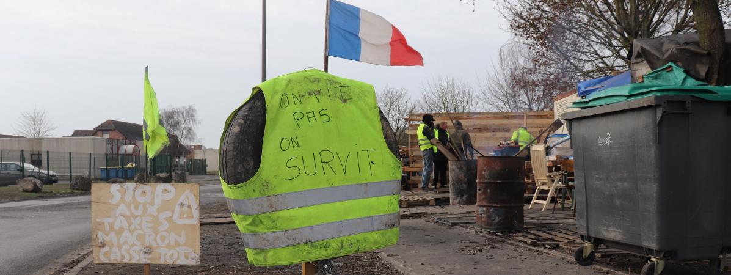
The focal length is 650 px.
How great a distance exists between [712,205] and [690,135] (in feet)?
1.84

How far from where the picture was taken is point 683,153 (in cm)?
489

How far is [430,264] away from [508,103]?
37579mm

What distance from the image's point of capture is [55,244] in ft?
30.2

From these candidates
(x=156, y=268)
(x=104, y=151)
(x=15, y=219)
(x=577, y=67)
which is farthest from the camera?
(x=104, y=151)

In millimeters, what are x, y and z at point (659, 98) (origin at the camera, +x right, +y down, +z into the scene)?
(2203, -290, 4859)

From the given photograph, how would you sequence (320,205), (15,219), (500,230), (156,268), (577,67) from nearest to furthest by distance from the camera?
(320,205), (156,268), (500,230), (15,219), (577,67)

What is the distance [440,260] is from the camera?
6.37 meters

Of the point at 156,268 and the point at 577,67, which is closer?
the point at 156,268

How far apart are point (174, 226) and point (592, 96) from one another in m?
3.83

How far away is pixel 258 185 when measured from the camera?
314 centimetres

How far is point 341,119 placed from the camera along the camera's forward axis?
3.44 meters

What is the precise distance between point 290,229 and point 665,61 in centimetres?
857

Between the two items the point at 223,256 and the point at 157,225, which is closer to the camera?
the point at 157,225

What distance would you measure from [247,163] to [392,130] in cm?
93

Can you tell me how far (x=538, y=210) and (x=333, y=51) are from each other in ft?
22.9

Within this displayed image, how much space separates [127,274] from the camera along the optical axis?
612 cm

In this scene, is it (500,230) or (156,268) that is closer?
(156,268)

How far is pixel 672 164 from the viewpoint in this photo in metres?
4.87

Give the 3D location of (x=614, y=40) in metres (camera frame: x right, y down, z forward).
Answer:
(8.23, -3.20, 21.45)

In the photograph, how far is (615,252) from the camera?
6.12 m

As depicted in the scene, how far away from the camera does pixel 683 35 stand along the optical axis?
10.2 m

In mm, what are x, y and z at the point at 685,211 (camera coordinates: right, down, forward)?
(2402, 552, 4875)
